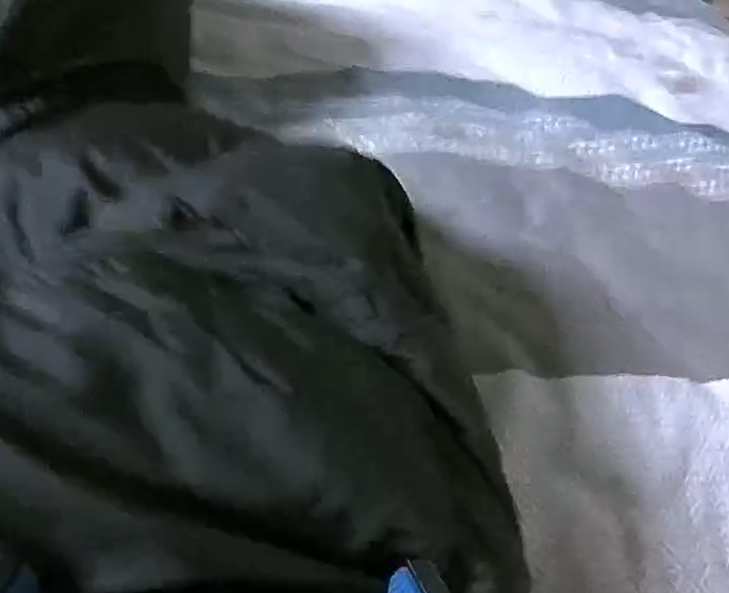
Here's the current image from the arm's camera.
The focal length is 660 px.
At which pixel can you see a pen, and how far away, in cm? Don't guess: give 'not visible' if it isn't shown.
not visible
Is the point at x=675, y=154 out past 30 centimeters from the camera? (Y/N)
Y.
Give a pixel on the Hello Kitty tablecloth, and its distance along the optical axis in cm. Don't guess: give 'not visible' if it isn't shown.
not visible
